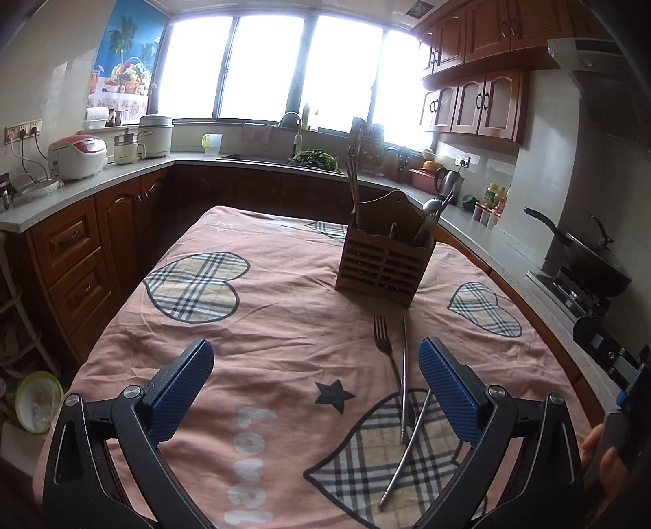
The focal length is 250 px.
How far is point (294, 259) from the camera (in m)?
0.510
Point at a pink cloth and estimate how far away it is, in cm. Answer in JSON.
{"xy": [240, 452], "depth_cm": 17.3}
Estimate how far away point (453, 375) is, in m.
0.075
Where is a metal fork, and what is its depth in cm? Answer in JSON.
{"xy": [381, 333], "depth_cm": 35.4}
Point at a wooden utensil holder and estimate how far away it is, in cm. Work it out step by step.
Location: (378, 265)
Edge pixels: (342, 250), (424, 273)
Span in the image = √((424 − 342)² + (273 − 250)²) = 85 px
True span ≈ 14.5 cm
Depth = focal length × true span / span in the image = 250 × 14.5 / 85 = 42.6 cm
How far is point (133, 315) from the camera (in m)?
0.273
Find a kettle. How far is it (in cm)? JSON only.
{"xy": [453, 180], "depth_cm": 140.7}
